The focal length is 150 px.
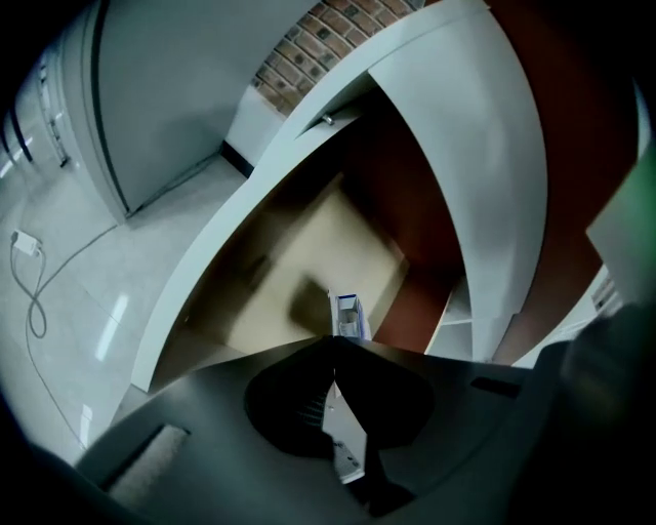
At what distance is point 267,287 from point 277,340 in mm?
73

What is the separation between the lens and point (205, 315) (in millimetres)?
138

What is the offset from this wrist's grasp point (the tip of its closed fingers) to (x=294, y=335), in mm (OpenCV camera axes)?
(-56, 48, 83)

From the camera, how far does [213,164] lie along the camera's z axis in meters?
0.56

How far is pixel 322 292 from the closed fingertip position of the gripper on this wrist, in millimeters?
103

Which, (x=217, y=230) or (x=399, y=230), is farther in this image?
(x=399, y=230)

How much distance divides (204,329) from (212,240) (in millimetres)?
141

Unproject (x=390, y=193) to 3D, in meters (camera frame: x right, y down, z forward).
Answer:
(0.076, -0.086, 0.182)

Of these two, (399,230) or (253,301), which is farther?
(399,230)

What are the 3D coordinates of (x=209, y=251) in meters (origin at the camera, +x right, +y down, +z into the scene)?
(-0.059, -0.004, 0.064)

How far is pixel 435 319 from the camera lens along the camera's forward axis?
0.704ft

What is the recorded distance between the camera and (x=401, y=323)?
253mm

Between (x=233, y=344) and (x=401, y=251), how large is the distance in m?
0.31

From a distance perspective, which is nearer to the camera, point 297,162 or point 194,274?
point 194,274

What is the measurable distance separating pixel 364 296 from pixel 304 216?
157 millimetres

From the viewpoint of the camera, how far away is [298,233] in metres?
0.19

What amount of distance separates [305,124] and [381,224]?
209mm

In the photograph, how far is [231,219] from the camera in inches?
2.70

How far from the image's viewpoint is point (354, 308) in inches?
5.74

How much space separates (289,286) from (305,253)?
0.151ft

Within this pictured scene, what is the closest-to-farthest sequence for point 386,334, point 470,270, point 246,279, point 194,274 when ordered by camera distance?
point 194,274 < point 470,270 < point 246,279 < point 386,334

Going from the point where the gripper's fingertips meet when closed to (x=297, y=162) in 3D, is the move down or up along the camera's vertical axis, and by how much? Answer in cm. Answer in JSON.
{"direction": "up", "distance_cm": 11.1}

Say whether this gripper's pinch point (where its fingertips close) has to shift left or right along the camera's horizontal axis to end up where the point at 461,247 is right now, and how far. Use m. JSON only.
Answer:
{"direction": "right", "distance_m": 0.100}

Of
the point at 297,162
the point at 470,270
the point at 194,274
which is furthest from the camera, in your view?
the point at 470,270

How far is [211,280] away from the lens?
140 millimetres

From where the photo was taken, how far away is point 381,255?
26.4 cm

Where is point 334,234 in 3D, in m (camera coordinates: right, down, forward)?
(0.006, -0.036, 0.214)
